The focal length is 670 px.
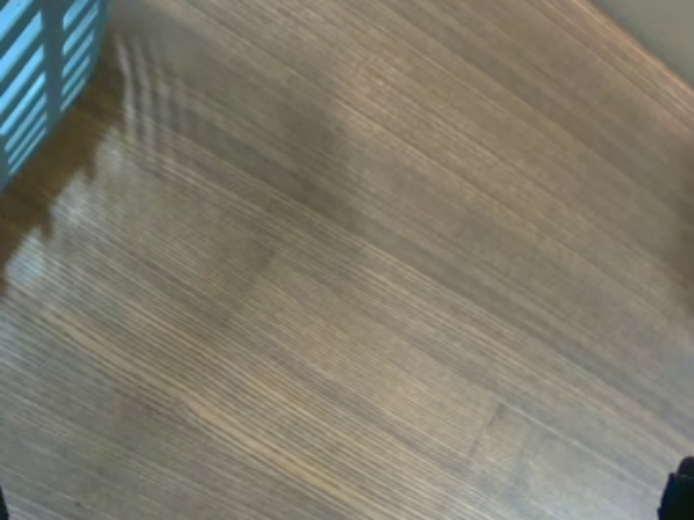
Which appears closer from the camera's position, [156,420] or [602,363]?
[156,420]

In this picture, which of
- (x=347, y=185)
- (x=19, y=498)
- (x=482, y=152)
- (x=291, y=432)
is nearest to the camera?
(x=19, y=498)

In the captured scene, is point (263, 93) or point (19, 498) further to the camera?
point (263, 93)

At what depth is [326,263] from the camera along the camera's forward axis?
14.98 inches

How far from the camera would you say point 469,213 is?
1.365 ft

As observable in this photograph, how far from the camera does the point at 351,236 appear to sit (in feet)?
1.272

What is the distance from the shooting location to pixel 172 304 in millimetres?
349

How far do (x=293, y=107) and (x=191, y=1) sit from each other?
0.083m

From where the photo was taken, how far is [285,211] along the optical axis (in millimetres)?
377

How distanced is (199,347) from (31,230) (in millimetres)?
103

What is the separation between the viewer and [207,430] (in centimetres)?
34.5

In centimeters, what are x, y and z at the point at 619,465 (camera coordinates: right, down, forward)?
(17.4, 13.2, 42.5)

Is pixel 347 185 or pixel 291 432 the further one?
pixel 347 185

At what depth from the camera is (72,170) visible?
34.2 cm

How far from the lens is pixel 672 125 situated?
1.581 feet

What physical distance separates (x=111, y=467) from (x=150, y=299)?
8.6 cm

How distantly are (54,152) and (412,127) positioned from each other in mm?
206

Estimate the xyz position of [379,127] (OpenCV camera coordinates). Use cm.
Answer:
(2.0, -8.0, 40.4)

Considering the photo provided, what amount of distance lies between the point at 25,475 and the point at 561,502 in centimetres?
30.5

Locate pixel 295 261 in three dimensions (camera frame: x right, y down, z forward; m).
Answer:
(-0.029, 0.001, 0.375)

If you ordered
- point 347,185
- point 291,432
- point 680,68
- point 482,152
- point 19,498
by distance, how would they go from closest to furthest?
point 19,498 → point 291,432 → point 347,185 → point 482,152 → point 680,68

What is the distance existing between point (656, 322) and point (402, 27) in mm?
259

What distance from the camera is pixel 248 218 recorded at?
0.369m
